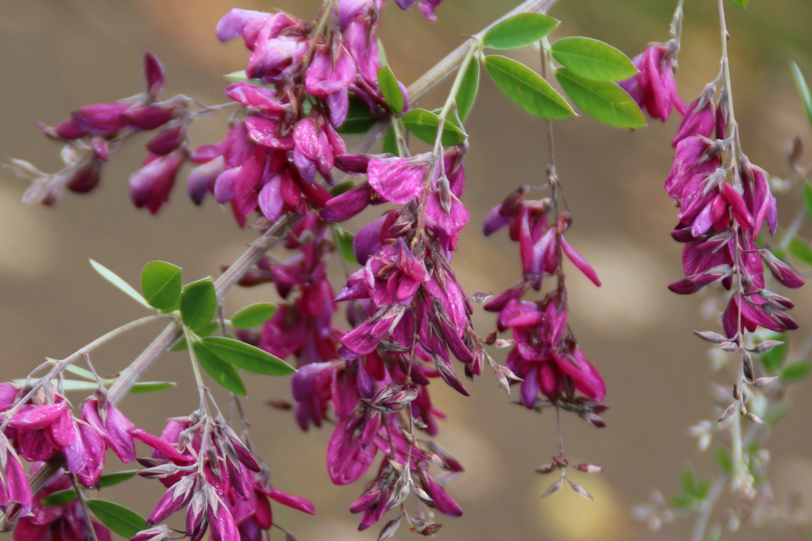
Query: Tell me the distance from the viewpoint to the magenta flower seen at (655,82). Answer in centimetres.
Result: Maybe 27.7 cm.
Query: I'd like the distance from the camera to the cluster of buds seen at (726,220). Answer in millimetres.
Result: It's roughly 249 mm from the lens.
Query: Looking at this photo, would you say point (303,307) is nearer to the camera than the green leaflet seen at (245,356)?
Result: no
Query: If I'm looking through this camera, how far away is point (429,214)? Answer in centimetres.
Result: Around 23.4 cm.
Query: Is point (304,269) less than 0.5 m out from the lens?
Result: yes
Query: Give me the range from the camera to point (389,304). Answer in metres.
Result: Roughly 0.226 m.
